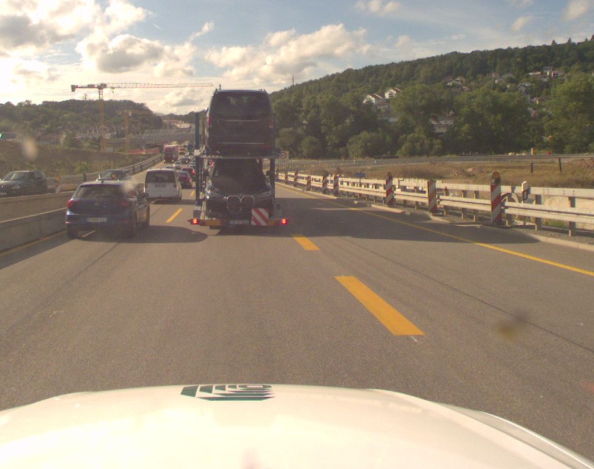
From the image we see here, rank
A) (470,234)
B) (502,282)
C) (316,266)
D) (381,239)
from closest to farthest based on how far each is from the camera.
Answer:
(502,282) → (316,266) → (381,239) → (470,234)

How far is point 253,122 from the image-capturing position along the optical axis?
47.2 feet

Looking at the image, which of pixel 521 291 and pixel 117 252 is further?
pixel 117 252

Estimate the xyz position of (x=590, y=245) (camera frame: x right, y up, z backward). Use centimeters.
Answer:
(558, -14, -1175)

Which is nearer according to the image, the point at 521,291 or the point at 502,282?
the point at 521,291

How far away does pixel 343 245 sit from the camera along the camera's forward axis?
12.2m

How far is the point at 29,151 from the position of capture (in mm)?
64317

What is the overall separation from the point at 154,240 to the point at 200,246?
5.44 feet

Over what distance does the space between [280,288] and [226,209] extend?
686 cm

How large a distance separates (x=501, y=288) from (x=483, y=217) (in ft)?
37.7

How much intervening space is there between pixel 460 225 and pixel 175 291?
12.2 meters

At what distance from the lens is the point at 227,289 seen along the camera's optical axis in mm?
7484

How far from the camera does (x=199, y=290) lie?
742cm

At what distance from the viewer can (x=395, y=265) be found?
9.64m

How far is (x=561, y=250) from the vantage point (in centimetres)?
1172

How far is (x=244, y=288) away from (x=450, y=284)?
283 cm

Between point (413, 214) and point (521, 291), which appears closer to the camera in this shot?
point (521, 291)

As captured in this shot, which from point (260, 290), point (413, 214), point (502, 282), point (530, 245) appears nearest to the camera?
point (260, 290)

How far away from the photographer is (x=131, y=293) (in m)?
7.16

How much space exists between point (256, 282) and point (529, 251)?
6.17m

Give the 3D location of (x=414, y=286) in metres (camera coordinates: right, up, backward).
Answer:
(1.49, -0.66, -7.77)

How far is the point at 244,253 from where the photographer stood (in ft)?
35.1

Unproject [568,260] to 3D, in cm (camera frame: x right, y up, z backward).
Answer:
(455, -39, -1037)
